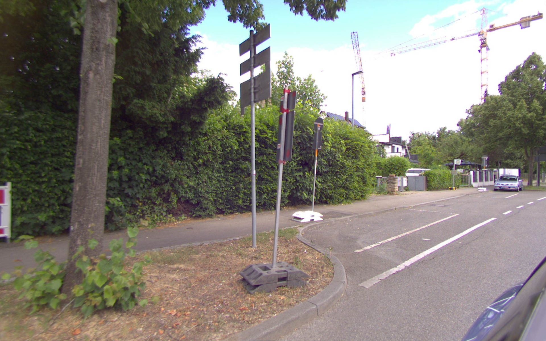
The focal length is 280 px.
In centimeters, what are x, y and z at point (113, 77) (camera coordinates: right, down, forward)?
(-166, -92, 300)

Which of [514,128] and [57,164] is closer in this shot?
[57,164]

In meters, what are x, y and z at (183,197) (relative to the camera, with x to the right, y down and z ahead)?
(-2.35, 0.81, 7.77)

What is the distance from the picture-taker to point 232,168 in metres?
8.74

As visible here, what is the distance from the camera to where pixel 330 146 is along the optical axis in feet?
36.9

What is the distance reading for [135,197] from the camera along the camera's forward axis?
697cm

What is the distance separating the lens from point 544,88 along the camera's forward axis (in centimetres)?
2749

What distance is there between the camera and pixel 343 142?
38.1 feet

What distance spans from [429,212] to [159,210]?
364 inches

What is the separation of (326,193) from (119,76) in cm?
984

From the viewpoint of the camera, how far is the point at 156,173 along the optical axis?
6.98 metres

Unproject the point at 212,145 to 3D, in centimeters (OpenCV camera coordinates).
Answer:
(-161, -61, 801)

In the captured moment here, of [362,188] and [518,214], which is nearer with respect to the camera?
[518,214]

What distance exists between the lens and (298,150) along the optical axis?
33.4 feet

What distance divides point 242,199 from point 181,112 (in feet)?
11.4

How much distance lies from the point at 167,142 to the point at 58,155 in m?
2.30

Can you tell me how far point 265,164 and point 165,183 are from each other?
11.0ft

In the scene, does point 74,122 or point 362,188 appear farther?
point 362,188

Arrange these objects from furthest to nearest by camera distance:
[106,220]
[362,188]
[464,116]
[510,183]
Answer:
[464,116], [510,183], [362,188], [106,220]

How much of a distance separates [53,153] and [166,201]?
110 inches

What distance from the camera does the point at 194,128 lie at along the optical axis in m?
7.06

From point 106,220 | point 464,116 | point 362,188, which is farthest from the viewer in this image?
point 464,116

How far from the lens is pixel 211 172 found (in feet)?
26.9
